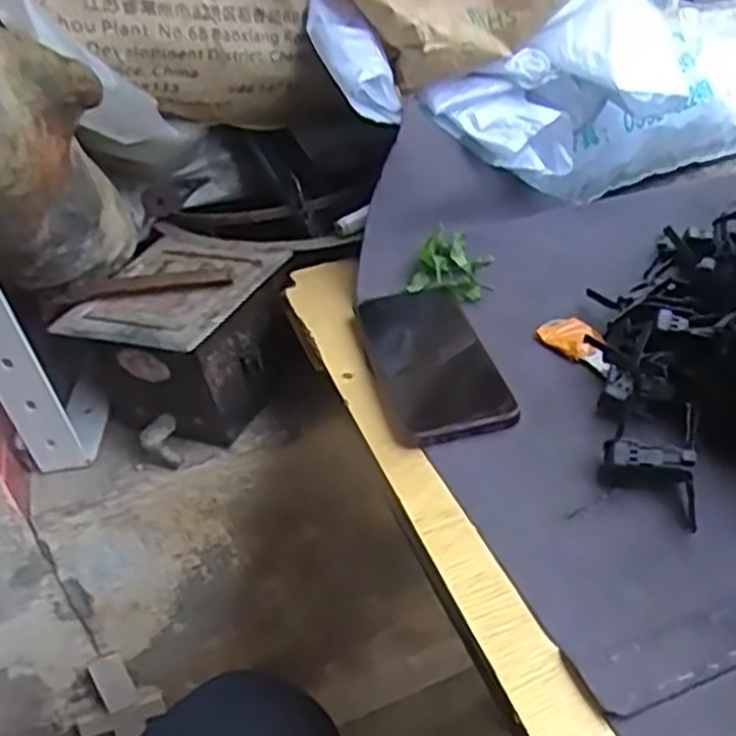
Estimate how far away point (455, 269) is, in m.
0.64
